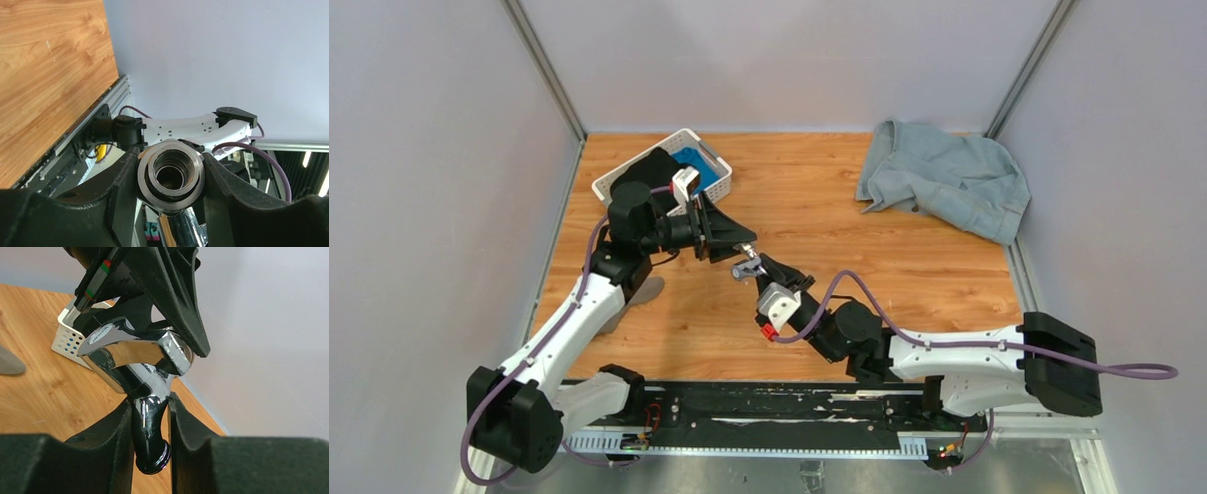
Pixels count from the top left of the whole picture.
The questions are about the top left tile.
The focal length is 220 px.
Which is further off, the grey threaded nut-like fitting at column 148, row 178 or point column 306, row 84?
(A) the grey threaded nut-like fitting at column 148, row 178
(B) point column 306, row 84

(B)

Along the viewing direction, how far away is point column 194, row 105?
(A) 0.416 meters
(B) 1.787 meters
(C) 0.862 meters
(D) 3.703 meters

(C)

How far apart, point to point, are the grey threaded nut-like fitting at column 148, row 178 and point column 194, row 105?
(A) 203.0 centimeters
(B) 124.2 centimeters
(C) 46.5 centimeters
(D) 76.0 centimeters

(D)

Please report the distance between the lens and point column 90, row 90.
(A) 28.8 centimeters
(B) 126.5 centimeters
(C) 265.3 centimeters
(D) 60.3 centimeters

(D)

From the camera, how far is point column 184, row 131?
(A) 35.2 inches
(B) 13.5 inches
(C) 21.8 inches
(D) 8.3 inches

(C)

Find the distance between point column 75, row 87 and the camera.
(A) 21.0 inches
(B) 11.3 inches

(A)

